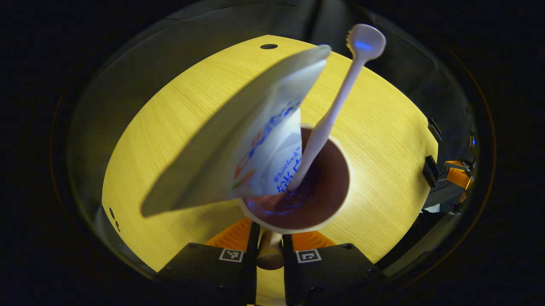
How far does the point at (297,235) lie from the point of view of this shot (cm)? 9.2 cm
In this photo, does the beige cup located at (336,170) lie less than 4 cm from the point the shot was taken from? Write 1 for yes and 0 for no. 0
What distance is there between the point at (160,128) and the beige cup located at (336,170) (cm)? 34.9 cm
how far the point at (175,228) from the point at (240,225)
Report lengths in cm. 18.0 cm
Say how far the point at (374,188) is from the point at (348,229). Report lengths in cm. 8.4 cm
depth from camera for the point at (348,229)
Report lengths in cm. 15.5 cm
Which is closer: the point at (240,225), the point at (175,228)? The point at (240,225)
